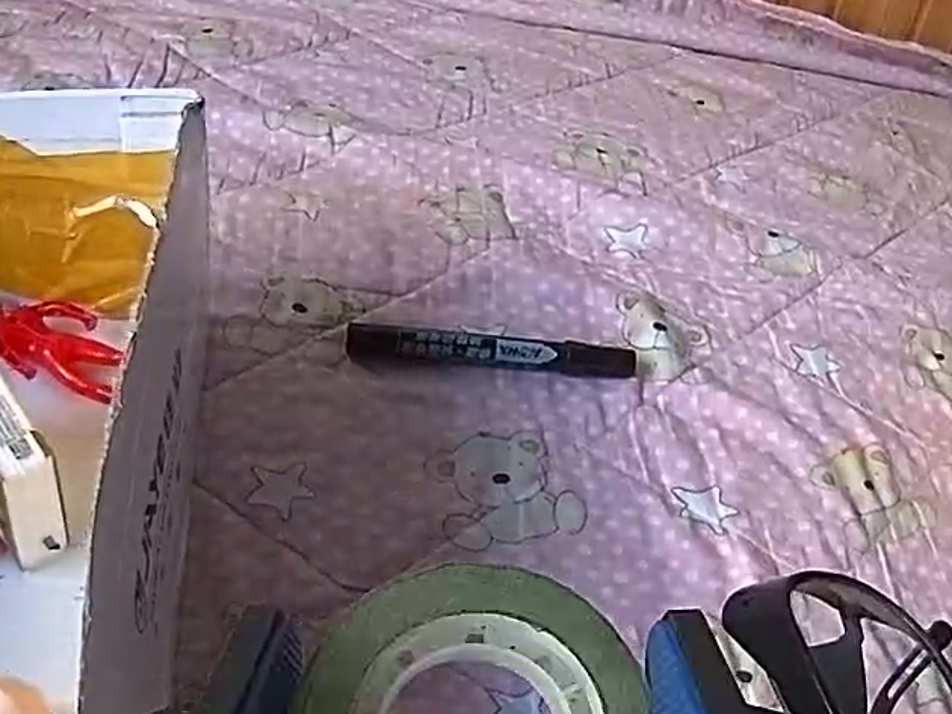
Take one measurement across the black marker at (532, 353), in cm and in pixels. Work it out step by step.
Actual size ≈ 13.5 cm
Edge pixels: (345, 340), (637, 361)
Size in the image = √((637 - 345)² + (361 - 340)²) = 293 px
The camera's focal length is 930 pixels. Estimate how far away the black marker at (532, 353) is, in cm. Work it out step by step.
Depth = focal length · actual size / size in the image = 930 · 13.5 / 293 = 42.8 cm
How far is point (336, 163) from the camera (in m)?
0.520
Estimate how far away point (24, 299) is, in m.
0.399
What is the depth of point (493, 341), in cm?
42.0
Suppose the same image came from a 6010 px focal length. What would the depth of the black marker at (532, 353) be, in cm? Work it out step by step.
Depth = focal length · actual size / size in the image = 6010 · 13.5 / 293 = 276.9 cm
